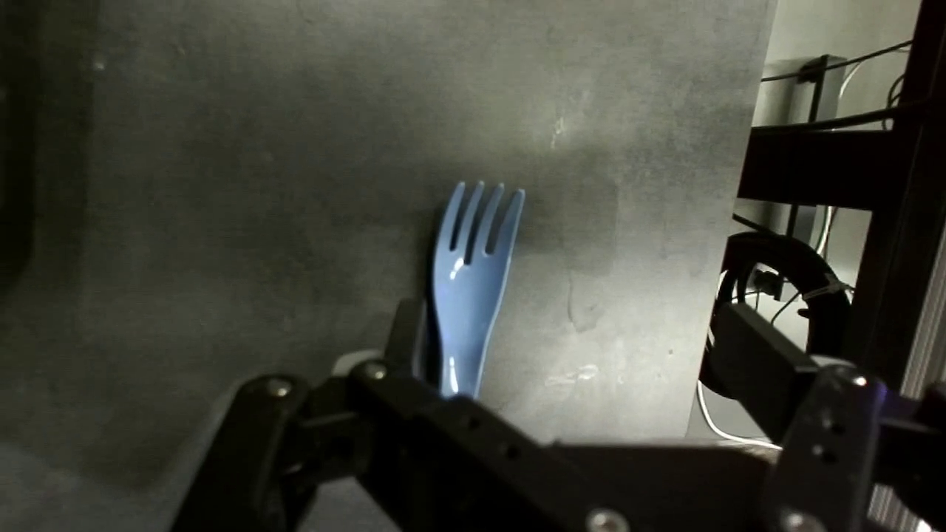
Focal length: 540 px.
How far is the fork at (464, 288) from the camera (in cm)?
19.5
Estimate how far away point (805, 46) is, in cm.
130.2
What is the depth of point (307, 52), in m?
0.16
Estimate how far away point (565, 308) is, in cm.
20.5
